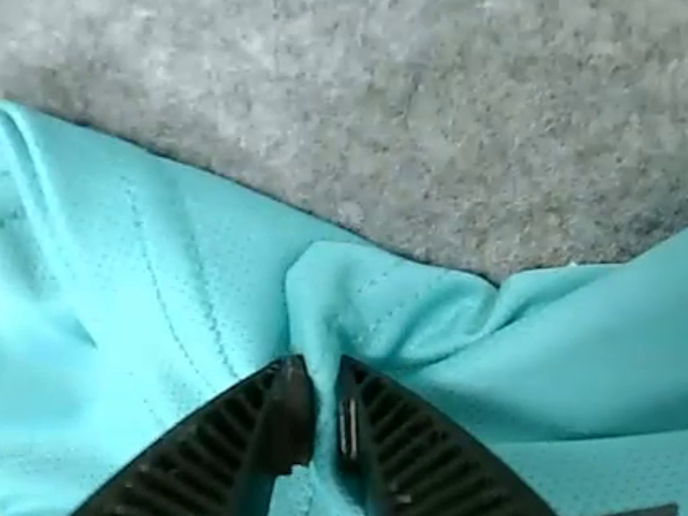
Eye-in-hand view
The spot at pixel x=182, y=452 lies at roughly 10.2 cm from the camera.
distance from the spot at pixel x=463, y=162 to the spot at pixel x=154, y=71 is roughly 5.3 cm
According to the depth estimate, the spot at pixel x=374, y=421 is 11.2 cm from the camera.
